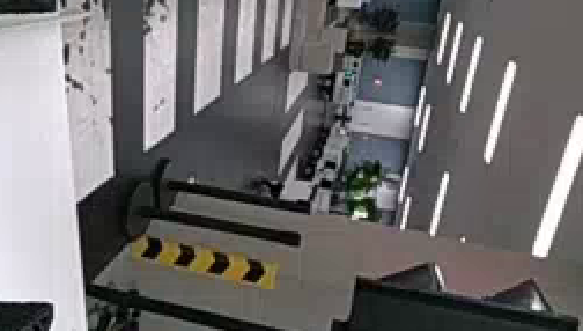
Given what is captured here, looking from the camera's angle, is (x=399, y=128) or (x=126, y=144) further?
(x=399, y=128)

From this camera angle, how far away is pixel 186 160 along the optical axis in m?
3.304

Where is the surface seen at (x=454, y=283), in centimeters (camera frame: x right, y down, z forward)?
(82.9, 60.6, 267.5)

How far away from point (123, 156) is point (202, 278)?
0.796 metres

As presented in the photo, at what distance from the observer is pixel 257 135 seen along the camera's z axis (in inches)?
215.88

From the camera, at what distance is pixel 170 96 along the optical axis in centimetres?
283.9

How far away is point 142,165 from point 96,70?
730 millimetres

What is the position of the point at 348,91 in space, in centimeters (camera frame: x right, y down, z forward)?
(164.0, -221.1, 1510.5)

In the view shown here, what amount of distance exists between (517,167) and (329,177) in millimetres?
5348

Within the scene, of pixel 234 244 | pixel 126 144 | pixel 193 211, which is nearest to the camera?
pixel 126 144

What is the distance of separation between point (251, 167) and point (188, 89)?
7.696 ft

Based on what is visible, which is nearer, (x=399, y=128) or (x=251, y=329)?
(x=251, y=329)

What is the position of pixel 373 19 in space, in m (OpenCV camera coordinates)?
(2.313, -4.192, 14.578)

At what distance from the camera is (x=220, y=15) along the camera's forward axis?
3.491 m

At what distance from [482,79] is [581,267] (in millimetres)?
5118

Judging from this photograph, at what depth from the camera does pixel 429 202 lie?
398.98 inches

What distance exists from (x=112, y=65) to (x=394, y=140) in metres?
14.307

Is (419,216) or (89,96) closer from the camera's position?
(89,96)

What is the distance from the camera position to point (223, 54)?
369.1 centimetres

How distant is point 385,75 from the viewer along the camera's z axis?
15337 mm

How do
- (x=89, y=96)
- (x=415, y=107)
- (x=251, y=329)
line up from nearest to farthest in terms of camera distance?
(x=251, y=329) → (x=89, y=96) → (x=415, y=107)

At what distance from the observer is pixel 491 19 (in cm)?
772.7

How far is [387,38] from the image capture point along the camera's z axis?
14.711m
